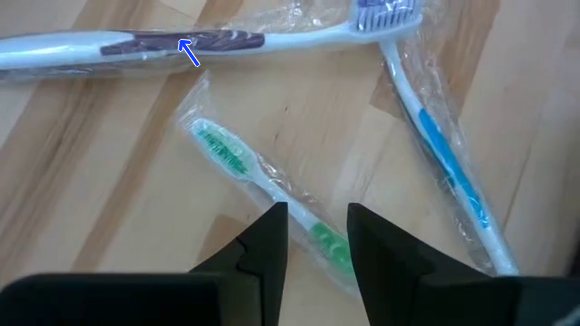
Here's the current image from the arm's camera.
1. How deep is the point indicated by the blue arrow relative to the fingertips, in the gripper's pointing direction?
About 3.2 centimeters, forward only.
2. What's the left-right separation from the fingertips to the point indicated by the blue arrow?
That's 5.4 centimeters to the left.
